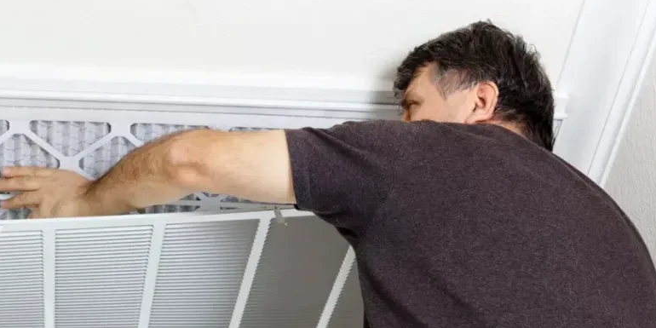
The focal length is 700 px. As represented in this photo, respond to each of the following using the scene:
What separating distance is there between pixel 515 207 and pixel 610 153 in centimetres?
49

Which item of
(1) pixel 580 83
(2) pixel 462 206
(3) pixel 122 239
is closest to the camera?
(2) pixel 462 206

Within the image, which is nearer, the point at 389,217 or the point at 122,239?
the point at 389,217

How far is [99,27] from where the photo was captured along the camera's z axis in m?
0.99

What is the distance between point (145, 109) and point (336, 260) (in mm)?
380

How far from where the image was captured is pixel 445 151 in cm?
81

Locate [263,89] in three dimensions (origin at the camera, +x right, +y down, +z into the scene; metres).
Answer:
(-0.10, -0.11, 1.06)

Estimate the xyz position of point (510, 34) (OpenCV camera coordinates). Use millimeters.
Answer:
(271, -193, 1050)

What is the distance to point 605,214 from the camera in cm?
87

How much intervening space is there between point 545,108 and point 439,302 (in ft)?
1.26

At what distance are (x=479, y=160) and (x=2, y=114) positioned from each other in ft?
2.22

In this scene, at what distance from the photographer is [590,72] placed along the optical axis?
117cm

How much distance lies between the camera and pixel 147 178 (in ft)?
2.89

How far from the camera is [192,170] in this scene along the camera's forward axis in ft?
2.72

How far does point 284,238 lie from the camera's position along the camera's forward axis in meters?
1.05

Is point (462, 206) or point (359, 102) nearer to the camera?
point (462, 206)

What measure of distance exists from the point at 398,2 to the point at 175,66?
0.35m

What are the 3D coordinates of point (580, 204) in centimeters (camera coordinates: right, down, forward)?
(30, 5, 85)

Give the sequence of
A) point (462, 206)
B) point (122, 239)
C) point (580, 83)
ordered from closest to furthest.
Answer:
point (462, 206) → point (122, 239) → point (580, 83)

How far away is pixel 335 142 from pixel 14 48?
1.69 feet

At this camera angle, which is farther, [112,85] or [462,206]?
[112,85]

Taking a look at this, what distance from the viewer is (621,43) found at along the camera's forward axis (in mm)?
1140

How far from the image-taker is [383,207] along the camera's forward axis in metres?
0.79
